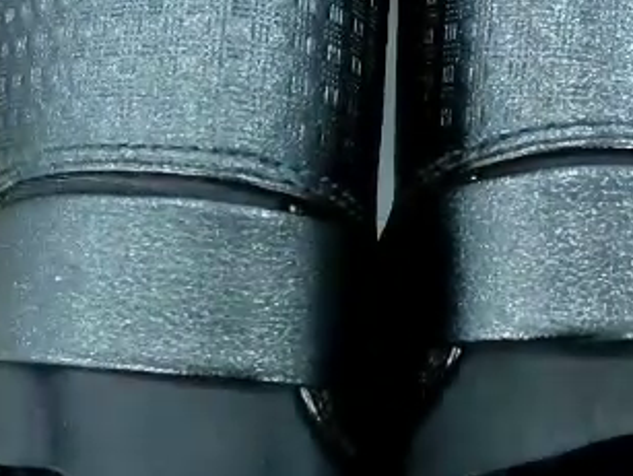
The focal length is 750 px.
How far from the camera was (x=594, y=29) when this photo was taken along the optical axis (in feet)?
0.31

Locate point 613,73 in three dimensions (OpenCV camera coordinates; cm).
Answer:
(4.0, -2.2, 9.3)

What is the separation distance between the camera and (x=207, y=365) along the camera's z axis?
9.0 centimetres

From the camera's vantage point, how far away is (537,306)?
0.300ft

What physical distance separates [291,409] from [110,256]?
0.03 meters

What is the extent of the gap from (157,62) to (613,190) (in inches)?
2.41

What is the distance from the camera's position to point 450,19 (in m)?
0.10

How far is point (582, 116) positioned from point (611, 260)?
0.065ft

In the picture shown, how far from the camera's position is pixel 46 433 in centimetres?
9.1

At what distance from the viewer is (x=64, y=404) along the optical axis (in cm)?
9.1

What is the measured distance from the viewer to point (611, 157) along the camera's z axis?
91mm

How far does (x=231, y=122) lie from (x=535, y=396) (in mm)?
52

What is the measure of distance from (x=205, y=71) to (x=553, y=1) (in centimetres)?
4.8

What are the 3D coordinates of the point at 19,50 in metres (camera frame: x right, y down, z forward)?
(-0.043, -0.027, 0.101)

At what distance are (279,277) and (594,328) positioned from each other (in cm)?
4.0

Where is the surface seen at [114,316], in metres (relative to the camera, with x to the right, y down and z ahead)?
(-0.025, 0.010, 0.090)

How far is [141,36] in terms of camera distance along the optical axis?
0.10 metres

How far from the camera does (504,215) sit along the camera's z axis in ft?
0.31
